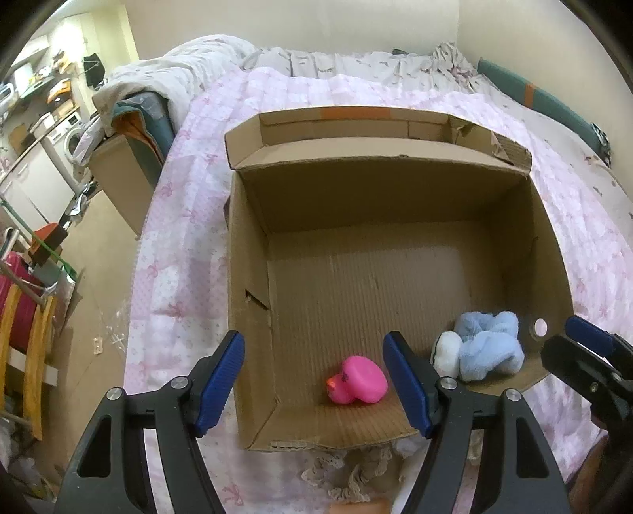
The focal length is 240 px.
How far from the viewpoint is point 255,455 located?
16.2 centimetres

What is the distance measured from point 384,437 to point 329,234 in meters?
0.196

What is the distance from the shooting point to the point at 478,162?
16.1cm

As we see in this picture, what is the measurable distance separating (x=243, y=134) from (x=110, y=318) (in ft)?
3.575

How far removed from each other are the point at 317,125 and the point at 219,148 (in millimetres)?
188

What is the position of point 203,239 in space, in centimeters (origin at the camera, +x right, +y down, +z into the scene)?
(-14.0, -3.7, 28.7)

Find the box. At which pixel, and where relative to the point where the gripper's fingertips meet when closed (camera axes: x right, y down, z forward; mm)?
(379,174), offset (52, -109, 45)

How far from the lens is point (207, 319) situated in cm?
24.3

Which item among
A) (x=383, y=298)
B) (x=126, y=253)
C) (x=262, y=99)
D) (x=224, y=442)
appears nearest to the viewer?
(x=224, y=442)

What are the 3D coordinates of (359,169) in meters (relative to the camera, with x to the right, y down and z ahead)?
(0.034, -0.075, 0.170)

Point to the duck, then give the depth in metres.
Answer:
[358,381], 0.172 metres

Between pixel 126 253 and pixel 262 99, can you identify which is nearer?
pixel 262 99

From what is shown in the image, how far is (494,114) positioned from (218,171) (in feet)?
2.853

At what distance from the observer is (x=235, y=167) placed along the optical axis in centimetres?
16.0

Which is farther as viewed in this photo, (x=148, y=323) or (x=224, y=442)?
(x=148, y=323)

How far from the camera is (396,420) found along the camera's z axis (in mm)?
130

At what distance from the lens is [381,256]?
0.803 ft

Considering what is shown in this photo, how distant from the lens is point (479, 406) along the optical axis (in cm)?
6.0

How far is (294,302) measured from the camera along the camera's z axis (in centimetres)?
23.2
